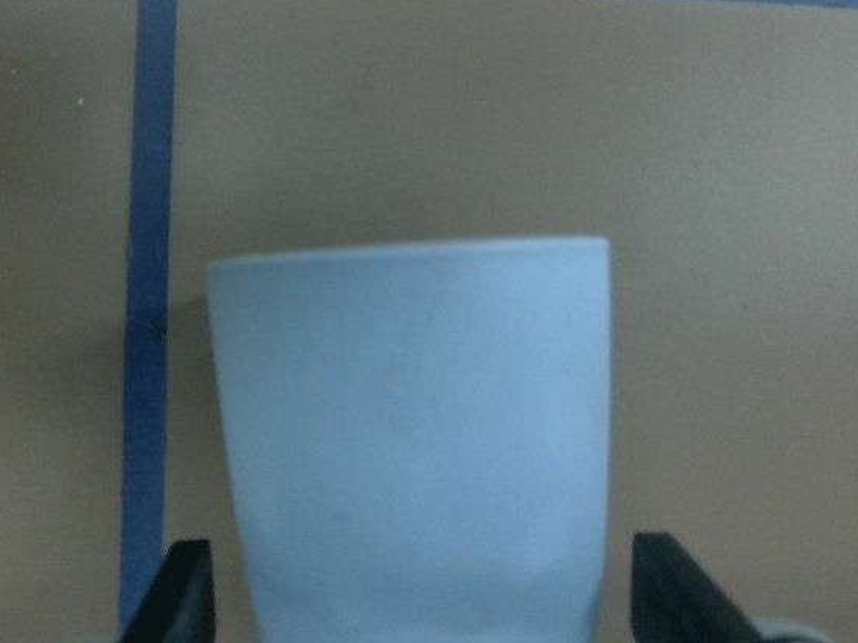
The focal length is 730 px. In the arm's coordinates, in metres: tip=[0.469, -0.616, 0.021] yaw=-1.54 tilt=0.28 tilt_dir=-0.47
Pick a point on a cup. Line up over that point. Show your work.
Cup: pixel (414, 388)
Where the gripper would land: (418, 558)
Error right in the picture ~ -0.001 m
Error up in the picture ~ 0.037 m
Picture right, in the arm's axes = (cos(yaw), sin(yaw)) = (cos(-1.54), sin(-1.54)) = (0.031, -1.000)
Picture up, in the arm's axes = (-sin(yaw), cos(yaw)) = (1.000, 0.031)
Move = error right * picture right + error up * picture up = -0.001 * (0.031, -1.000) + 0.037 * (1.000, 0.031) = (0.037, 0.002) m
Target = tip + move = (0.469, -0.616) + (0.037, 0.002) = (0.506, -0.614) m
Distance to move = sqrt(0.037**2 + 0.002**2) = 0.037 m
Lined up to begin with (within 0.02 m)? 0.037 >= 0.02, so no
